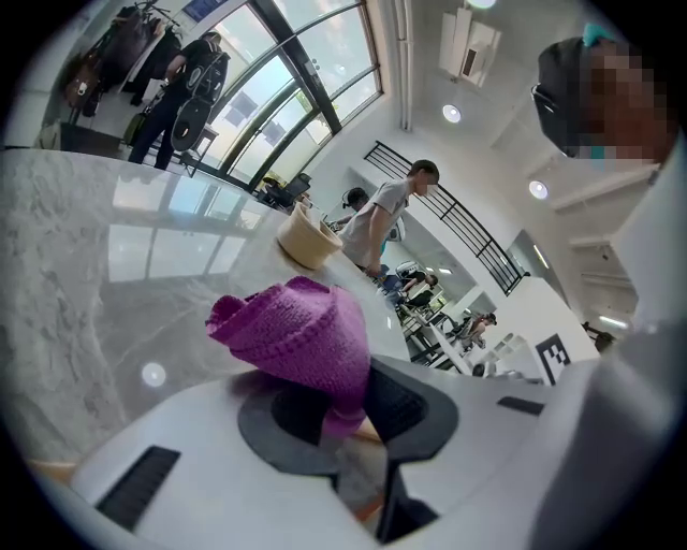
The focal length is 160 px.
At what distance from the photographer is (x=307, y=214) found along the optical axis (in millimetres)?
424

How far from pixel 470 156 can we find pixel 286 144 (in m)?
5.247

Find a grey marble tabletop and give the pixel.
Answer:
(97,269)

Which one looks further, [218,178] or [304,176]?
[304,176]

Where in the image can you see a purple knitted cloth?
[301, 333]

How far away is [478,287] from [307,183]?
5139 millimetres

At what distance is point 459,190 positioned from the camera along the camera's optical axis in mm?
3779

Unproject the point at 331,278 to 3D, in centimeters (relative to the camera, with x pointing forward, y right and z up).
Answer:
(46.1, -2.9, -1.7)

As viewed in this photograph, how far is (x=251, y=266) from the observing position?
232 mm

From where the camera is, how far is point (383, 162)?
14.271 feet

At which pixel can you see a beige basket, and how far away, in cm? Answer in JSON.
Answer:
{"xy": [305, 236], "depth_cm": 33.4}

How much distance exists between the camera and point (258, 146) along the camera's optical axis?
8.093 ft

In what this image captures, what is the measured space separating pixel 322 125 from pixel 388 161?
226.7cm

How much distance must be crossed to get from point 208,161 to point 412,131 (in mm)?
5687

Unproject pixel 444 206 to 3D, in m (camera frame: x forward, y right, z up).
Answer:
(3.929, 2.928, 1.869)

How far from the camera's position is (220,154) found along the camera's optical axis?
205.1cm

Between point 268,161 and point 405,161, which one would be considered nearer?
point 268,161

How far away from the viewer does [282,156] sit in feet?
10.059

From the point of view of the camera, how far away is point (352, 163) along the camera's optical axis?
14.558ft

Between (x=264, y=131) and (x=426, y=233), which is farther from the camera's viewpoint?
(x=426, y=233)
